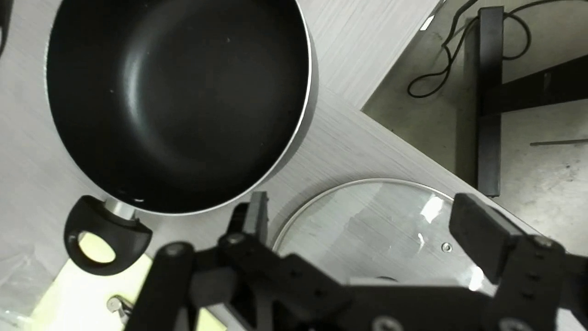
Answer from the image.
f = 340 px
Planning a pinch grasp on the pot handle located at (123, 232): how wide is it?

approximately 7.3 centimetres

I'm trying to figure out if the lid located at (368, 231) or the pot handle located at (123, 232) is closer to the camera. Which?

the pot handle

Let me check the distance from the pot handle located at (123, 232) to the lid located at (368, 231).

approximately 24.3 centimetres

